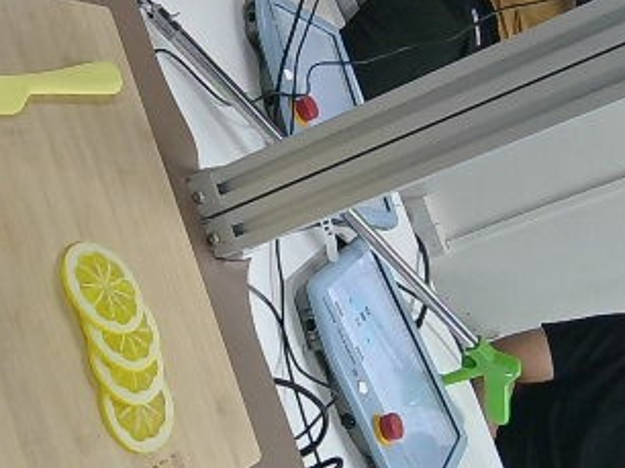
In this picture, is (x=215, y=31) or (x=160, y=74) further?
(x=215, y=31)

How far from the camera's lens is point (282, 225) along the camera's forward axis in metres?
0.658

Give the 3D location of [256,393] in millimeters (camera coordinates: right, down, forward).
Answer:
(-40, 114, 676)

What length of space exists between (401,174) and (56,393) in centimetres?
26.3

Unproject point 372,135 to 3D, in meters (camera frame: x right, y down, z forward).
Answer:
(0.039, -0.064, 0.623)

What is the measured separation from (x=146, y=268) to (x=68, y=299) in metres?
0.079

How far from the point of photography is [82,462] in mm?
485

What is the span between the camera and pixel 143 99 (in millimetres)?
671

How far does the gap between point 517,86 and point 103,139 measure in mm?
260

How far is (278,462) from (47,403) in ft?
0.788

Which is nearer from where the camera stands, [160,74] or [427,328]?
[160,74]

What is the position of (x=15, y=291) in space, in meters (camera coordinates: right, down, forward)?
(-0.155, 0.030, 0.486)

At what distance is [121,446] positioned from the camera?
0.514m

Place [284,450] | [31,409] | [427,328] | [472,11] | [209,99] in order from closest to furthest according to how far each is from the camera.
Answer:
[31,409], [284,450], [209,99], [427,328], [472,11]

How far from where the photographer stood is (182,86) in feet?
3.113

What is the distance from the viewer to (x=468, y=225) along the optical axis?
2.613 m

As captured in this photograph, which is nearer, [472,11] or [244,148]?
[244,148]

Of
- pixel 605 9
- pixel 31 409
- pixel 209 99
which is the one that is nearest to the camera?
pixel 31 409

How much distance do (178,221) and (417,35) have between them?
1015mm

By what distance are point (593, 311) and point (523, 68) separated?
2.035m

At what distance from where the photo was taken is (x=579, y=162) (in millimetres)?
2466

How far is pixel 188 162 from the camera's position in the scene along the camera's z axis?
0.692 m

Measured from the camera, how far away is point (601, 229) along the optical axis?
8.092 feet
